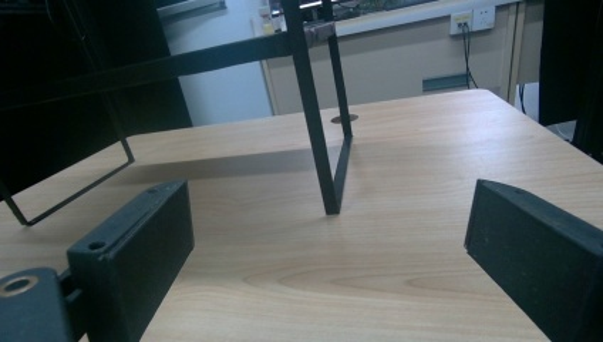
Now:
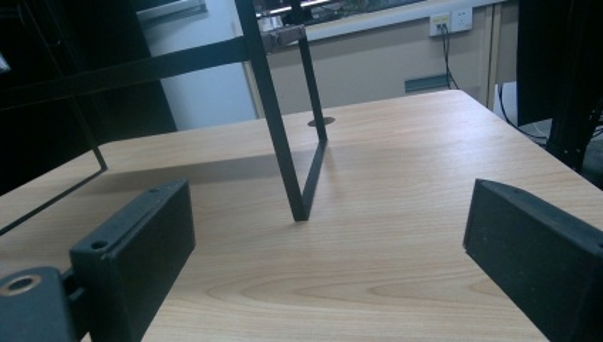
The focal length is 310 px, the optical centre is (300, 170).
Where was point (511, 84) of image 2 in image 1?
[533, 85]
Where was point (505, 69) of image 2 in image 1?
[527, 69]
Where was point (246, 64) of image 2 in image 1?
[267, 62]
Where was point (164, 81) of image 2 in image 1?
[182, 78]
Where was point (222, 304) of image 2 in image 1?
[261, 291]
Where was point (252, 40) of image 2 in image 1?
[295, 35]
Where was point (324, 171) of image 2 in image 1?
[352, 167]
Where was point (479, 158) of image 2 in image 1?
[511, 157]
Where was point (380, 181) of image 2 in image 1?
[409, 178]
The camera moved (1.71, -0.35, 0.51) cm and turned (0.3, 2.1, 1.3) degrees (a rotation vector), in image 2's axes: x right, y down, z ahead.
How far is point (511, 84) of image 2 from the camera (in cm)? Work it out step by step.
In image 1: (533, 85)
Lens distortion: small
Corrected for the turn = (533, 85) rotated by (-0.3, -2.1, -1.3) degrees = (513, 84)
Shift in x = 513 - 511 = 2 px, too small to triangulate
Estimated depth ≈ 149.9 cm
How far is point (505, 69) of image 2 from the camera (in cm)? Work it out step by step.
In image 1: (527, 69)
Lens distortion: small
Corrected for the turn = (527, 69) rotated by (-0.3, -2.1, -1.3) degrees = (507, 68)
Shift in x = 507 - 505 = 2 px, too small to triangulate
Estimated depth ≈ 147.4 cm
